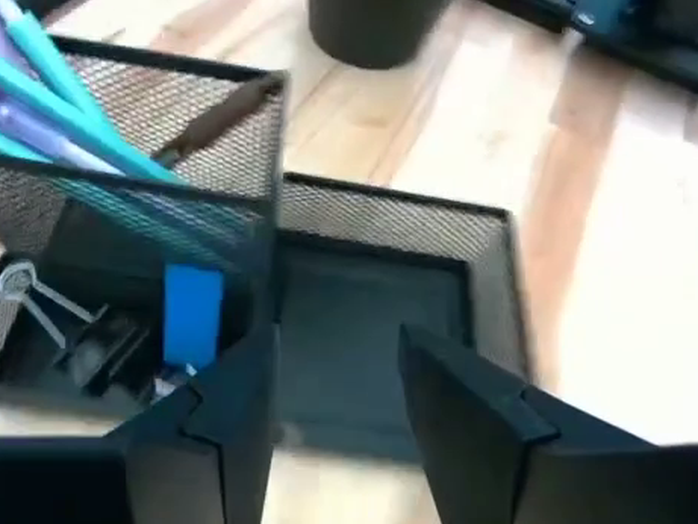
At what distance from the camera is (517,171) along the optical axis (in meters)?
0.30

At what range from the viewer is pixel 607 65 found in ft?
1.23

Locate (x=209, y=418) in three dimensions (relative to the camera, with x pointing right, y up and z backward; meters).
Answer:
(-0.018, -0.020, -0.062)

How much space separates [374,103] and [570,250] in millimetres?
143

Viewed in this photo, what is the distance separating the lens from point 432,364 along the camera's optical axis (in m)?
0.09

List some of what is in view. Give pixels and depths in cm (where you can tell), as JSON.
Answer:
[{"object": "tiny blue block", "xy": [194, 312], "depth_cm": 17.9}, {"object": "black clip", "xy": [91, 346], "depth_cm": 18.8}, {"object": "black mesh organizer", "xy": [264, 244]}]

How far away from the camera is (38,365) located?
7.28 inches

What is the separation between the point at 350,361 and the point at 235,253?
0.260ft

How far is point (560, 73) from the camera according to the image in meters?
0.36

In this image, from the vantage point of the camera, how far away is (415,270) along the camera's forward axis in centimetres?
24.9

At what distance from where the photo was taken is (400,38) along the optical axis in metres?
0.31

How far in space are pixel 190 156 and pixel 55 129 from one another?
4.5cm

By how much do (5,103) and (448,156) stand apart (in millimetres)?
232

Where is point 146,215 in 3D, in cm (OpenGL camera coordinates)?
(-6.2, 1.4, -14.5)

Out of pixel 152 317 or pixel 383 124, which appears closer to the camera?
pixel 152 317

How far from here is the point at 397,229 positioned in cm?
22.8

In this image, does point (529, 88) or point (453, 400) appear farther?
point (529, 88)
